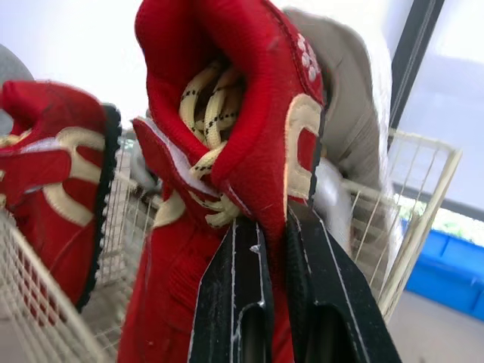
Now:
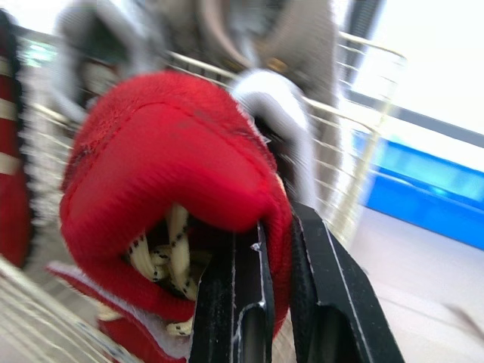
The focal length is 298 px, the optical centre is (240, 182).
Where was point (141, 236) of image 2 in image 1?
on the gripper
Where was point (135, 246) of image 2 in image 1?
on the gripper
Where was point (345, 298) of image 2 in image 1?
on the gripper
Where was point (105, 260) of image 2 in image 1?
on the gripper
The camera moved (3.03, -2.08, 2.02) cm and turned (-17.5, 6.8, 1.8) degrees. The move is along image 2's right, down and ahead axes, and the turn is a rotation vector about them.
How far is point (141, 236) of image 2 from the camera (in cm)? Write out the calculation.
Match in image 1: it moves with the camera, so can't triangulate
Depth by eye ≈ 7.3 cm
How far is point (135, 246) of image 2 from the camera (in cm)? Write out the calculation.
Match in image 1: it moves with the camera, so can't triangulate
Depth by eye ≈ 7.4 cm
